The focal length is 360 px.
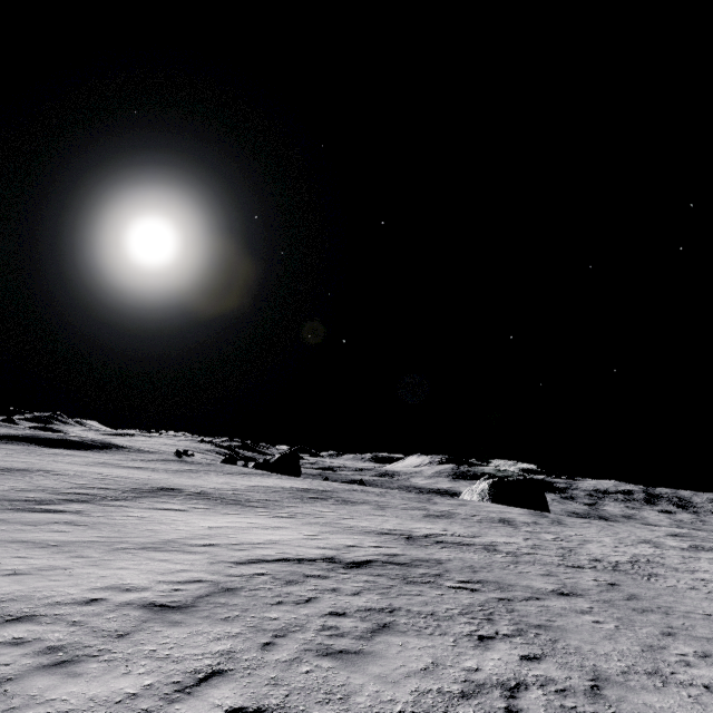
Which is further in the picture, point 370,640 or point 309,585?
point 309,585

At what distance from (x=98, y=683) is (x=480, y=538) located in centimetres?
2324

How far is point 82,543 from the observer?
40.4 ft

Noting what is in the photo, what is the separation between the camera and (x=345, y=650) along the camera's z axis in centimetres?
667

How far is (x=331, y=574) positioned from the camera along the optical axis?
1162 cm

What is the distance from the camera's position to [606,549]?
81.8 feet

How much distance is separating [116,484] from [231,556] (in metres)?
23.9

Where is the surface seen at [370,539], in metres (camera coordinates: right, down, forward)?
(0.73, 9.59, 18.66)

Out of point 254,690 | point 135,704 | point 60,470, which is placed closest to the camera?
point 135,704

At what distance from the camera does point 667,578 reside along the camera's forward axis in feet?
57.2

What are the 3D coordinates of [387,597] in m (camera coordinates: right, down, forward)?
(0.85, 6.73, 9.95)

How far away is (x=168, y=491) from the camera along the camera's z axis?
29.1 m

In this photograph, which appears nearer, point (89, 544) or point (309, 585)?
point (309, 585)

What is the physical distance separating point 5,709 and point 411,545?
16.8 meters

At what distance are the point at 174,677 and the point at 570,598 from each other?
12.5 m

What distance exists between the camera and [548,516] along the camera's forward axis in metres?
45.2

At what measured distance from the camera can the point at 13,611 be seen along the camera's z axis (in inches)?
267

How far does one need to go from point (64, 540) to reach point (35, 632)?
7.96 meters

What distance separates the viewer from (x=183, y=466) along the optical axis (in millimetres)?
59531

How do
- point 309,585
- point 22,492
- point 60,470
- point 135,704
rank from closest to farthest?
1. point 135,704
2. point 309,585
3. point 22,492
4. point 60,470

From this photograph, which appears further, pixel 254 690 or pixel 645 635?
pixel 645 635

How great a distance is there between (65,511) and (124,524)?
13.6ft

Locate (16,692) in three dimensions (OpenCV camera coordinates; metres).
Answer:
(-4.37, 4.31, 4.58)
